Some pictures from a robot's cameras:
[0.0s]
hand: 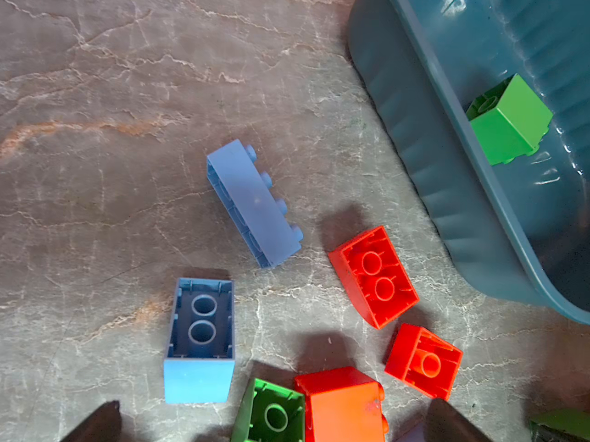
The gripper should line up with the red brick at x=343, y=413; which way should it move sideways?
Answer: right
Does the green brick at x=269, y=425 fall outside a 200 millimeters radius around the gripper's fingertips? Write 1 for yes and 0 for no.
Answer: 0
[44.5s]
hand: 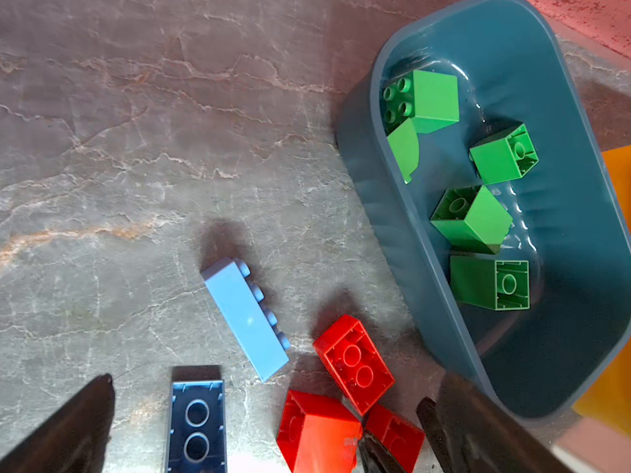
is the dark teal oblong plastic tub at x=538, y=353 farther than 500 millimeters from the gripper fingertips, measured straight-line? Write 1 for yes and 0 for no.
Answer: 0
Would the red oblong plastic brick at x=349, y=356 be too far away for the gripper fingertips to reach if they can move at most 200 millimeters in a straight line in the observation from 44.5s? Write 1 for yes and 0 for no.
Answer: 0
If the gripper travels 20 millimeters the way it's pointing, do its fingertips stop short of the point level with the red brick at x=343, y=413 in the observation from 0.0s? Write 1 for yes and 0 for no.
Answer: 1
